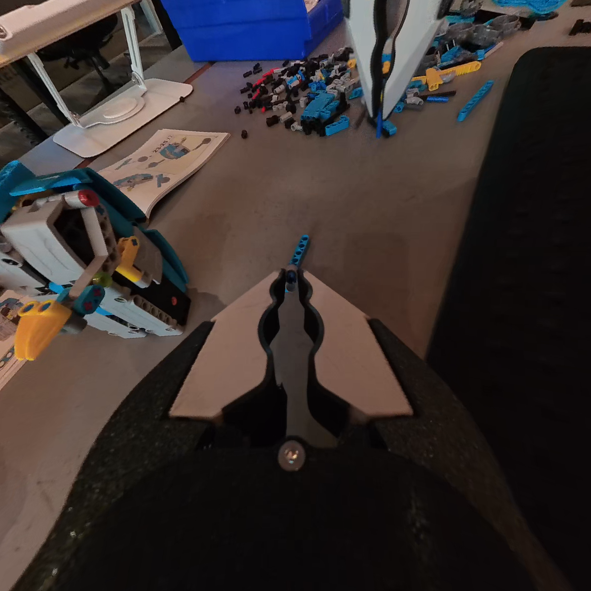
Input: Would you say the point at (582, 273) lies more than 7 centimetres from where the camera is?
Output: yes
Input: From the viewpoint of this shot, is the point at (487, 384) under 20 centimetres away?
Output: yes
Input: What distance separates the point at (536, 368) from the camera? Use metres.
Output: Maybe 0.128 metres.
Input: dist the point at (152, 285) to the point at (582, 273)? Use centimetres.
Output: Close to 27.0 centimetres.
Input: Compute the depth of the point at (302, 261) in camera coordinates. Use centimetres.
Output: The camera is 21.5 centimetres from the point at (302, 261).
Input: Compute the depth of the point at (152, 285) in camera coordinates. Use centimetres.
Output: Around 17.0 centimetres.
